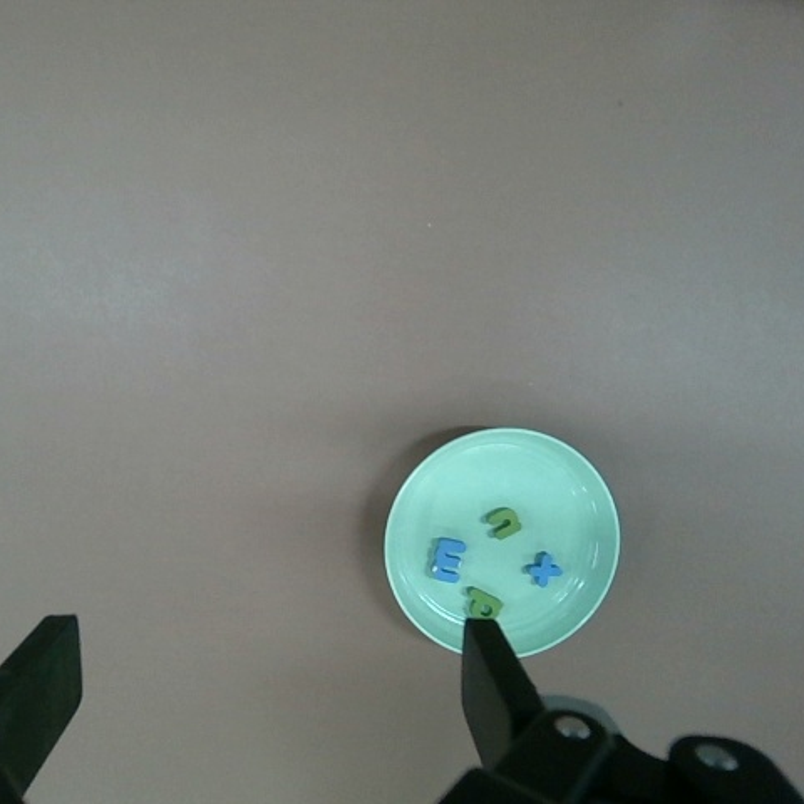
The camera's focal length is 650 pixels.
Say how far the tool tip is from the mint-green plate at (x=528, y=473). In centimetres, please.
44.2

